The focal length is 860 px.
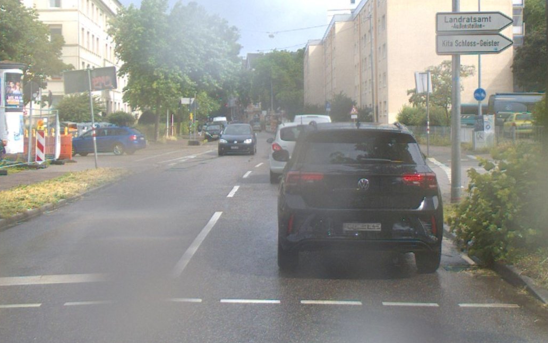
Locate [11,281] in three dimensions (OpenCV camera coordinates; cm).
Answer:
(-265, 105, 880)

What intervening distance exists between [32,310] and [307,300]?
268 cm

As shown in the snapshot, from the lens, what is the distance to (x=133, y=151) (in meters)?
46.3

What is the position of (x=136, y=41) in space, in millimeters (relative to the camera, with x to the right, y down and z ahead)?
(-10126, -9127, 63288)

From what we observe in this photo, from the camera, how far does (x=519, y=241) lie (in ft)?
30.8

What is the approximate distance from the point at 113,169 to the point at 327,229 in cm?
1969

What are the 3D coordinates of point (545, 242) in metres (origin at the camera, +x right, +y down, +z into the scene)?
(2.94, 0.73, 9.28)

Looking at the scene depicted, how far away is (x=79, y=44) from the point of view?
77.6 meters

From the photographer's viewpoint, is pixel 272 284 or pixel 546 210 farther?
pixel 546 210

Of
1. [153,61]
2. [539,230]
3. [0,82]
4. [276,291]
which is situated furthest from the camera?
[153,61]

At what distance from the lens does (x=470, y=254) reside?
8.70 m

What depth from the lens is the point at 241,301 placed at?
25.1ft

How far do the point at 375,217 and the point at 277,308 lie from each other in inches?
51.6

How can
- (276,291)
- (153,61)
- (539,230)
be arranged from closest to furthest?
(276,291) < (539,230) < (153,61)

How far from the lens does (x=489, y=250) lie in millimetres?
9651

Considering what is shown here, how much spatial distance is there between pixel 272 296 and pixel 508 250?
2.73m

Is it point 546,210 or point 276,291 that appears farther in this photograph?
point 546,210

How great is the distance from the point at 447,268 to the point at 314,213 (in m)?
1.66

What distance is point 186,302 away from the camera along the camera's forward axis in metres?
7.69

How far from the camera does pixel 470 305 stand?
28.0ft

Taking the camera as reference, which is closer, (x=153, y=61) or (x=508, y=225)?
(x=508, y=225)

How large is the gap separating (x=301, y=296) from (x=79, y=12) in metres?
72.3

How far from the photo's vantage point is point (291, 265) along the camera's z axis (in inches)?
345
